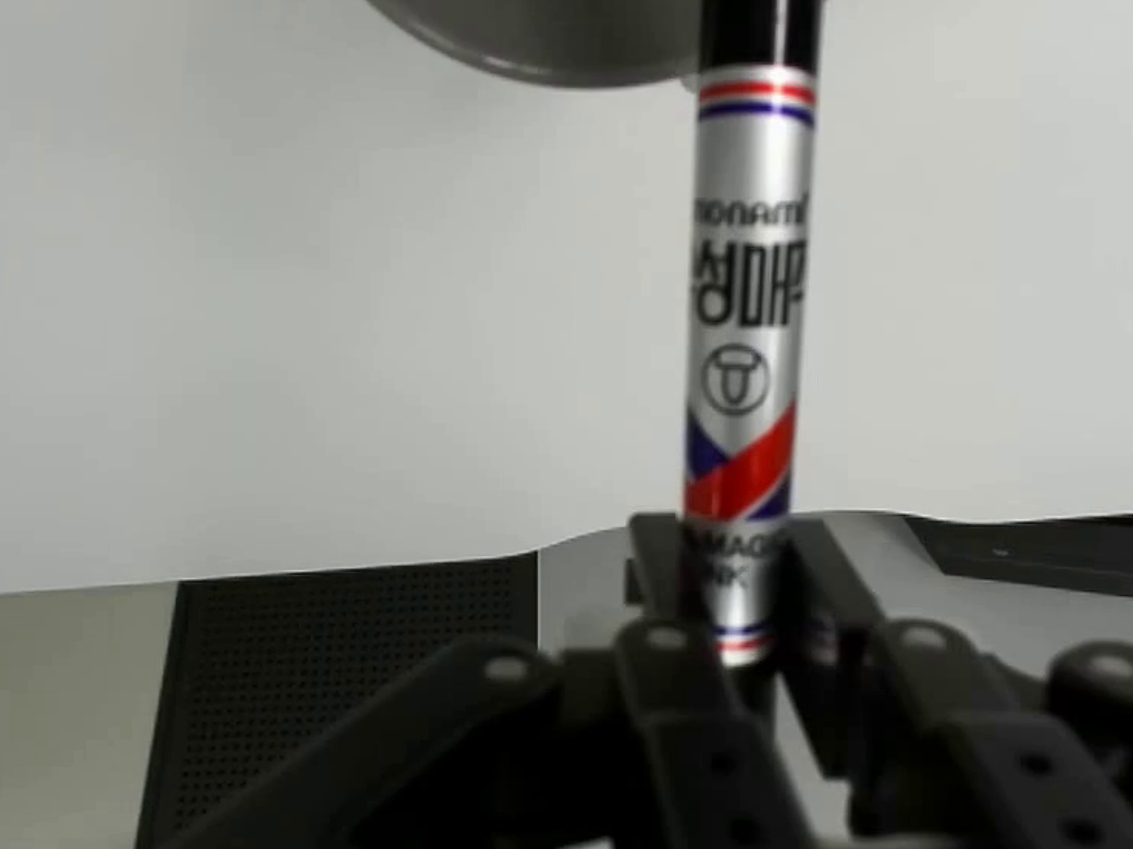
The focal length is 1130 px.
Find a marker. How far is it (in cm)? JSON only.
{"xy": [743, 476], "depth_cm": 15.2}
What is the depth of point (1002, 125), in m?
0.36
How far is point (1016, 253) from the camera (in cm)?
41.0
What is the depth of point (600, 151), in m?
0.37
